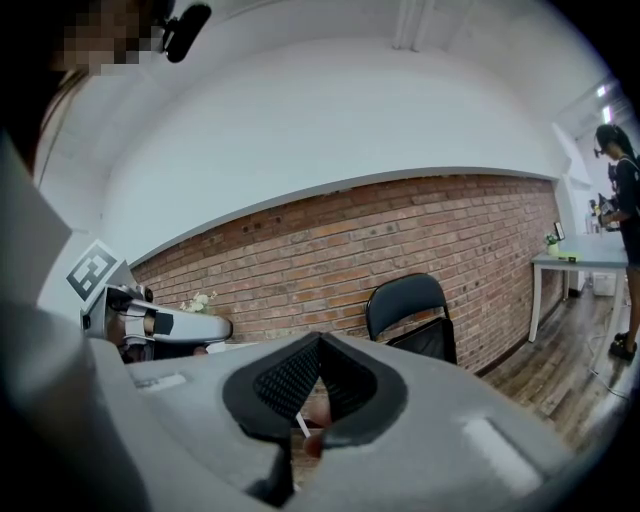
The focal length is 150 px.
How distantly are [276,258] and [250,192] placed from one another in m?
0.34

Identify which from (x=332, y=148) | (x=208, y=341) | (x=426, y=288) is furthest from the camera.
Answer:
(x=426, y=288)

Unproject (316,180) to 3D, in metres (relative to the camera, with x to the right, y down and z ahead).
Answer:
(-0.022, -0.329, 0.588)

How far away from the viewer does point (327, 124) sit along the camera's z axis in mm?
580

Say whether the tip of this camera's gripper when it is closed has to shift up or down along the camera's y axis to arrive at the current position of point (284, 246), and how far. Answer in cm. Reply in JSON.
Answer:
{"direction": "up", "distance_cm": 12.1}

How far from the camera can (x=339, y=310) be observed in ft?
2.38

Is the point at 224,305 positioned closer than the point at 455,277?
No

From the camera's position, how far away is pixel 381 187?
0.70 meters

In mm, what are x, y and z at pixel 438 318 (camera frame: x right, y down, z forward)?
(562, 282, 605)

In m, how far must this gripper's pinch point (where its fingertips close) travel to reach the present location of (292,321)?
0.70

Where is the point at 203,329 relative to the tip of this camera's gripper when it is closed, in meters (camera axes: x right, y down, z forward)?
(-0.103, 0.012, 0.008)

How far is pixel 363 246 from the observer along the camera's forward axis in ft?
2.34

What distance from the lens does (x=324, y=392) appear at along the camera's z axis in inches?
28.92

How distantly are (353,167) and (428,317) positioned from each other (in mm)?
822

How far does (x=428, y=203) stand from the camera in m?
0.68

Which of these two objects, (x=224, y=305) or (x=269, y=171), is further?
(x=224, y=305)

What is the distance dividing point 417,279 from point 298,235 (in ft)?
2.00

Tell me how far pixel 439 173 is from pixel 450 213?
0.22 m

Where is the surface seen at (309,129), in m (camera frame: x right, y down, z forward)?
(-0.058, -0.612, 0.586)

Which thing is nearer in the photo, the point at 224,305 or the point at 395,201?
the point at 395,201

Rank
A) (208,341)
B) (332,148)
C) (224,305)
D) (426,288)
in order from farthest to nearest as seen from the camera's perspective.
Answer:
1. (224,305)
2. (426,288)
3. (332,148)
4. (208,341)

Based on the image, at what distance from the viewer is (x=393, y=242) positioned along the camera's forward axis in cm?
70.2

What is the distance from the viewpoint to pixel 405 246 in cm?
69.7

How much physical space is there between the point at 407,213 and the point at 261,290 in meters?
0.85

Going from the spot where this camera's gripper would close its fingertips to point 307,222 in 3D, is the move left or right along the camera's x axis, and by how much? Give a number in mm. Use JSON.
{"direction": "left", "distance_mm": 64}

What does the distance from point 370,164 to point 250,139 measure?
1.951 feet

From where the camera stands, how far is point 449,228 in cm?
67.4
